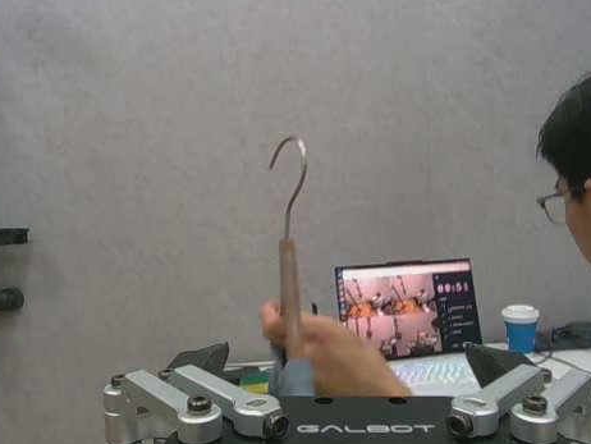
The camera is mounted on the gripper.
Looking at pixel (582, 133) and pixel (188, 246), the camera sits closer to pixel (582, 133).
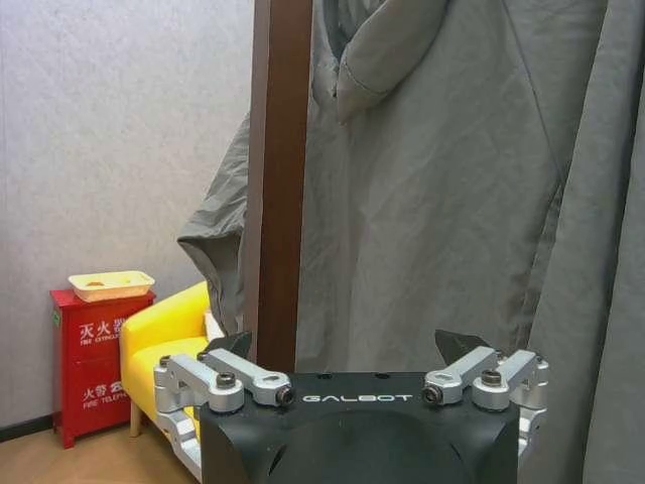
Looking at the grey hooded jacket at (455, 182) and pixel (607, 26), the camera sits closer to pixel (607, 26).
